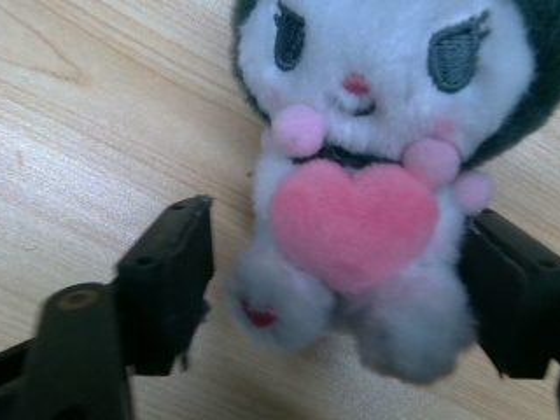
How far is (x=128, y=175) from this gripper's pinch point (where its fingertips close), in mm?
60

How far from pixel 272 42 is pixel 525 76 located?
45 millimetres

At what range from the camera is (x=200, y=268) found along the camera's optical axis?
8.8cm

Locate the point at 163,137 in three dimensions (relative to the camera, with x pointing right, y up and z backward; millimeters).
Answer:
(-34, 21, -113)

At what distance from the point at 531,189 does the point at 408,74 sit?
0.079 meters

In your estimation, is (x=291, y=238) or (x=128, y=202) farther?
(x=128, y=202)

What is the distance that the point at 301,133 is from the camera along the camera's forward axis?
0.064 m

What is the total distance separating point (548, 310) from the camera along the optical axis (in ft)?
0.208

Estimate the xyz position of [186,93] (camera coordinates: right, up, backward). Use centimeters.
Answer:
(-2.7, 3.4, -11.1)

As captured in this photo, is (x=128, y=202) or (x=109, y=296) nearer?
(x=109, y=296)

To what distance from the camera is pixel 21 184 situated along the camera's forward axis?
11.3cm

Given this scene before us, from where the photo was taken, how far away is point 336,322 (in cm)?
7.1

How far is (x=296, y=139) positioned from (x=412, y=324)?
3.8 cm

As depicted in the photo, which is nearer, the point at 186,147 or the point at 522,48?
the point at 522,48

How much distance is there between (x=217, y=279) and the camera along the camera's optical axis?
11.4cm

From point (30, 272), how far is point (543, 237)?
0.525ft

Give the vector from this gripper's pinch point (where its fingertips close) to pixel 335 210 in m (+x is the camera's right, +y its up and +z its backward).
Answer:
(-0.002, 0.006, 0.040)

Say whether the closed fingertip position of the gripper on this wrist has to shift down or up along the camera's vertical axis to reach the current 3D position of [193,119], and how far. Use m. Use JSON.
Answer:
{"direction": "up", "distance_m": 0.033}

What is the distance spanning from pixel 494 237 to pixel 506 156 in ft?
0.187

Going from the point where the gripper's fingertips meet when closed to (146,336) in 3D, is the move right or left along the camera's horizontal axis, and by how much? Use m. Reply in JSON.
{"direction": "left", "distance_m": 0.037}

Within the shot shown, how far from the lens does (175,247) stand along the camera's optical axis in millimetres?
73

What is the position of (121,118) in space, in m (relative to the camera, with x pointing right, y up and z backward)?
(-0.046, 0.027, -0.112)

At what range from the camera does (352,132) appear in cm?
6.9

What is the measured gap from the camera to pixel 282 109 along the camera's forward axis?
0.069m
